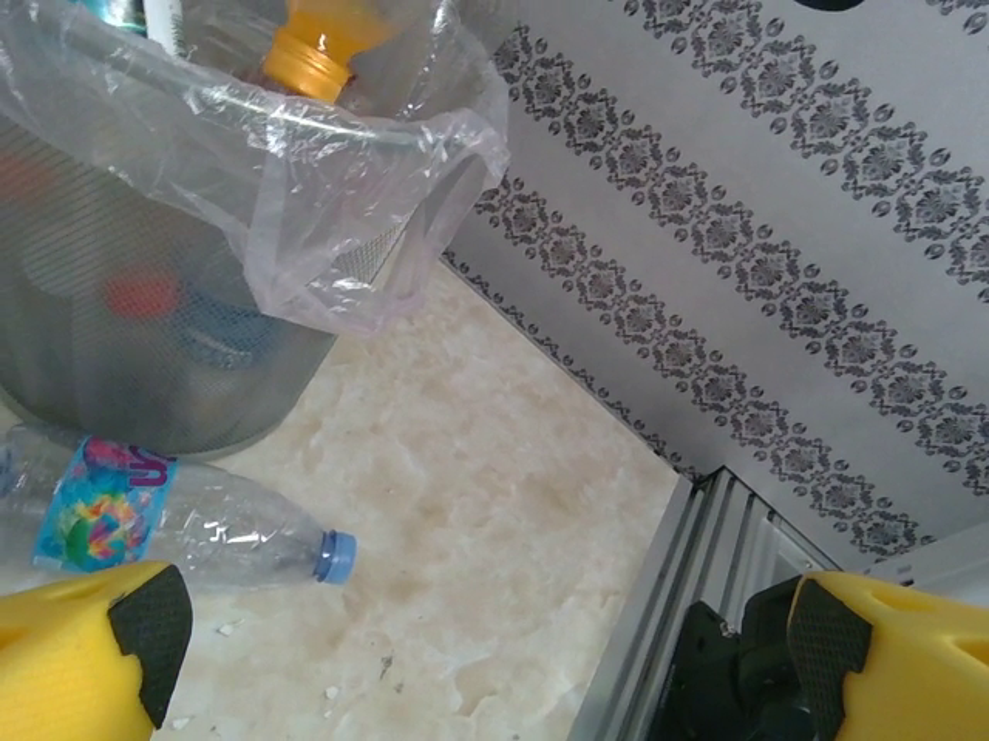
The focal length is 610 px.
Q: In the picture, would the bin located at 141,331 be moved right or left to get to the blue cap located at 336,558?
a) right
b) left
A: a) right
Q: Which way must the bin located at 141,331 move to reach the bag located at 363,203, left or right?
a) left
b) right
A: b) right
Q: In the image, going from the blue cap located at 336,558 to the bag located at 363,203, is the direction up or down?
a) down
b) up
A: b) up
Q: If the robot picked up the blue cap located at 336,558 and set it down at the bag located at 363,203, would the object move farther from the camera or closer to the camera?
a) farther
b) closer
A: b) closer
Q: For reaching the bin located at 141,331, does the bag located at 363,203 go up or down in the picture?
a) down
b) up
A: a) down
